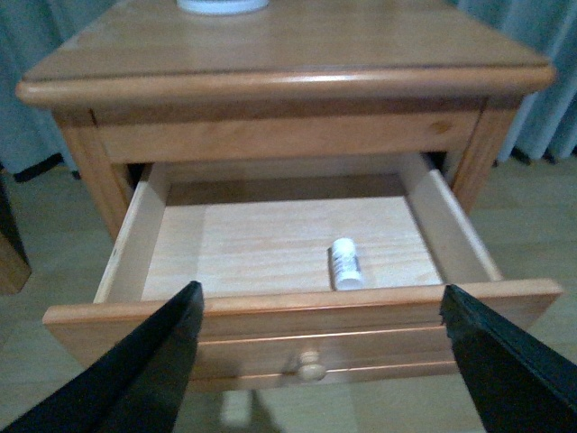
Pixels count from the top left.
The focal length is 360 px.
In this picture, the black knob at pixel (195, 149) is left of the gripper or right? not in this picture
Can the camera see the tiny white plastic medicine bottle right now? yes
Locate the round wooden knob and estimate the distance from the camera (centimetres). (311, 366), 28.7 centimetres
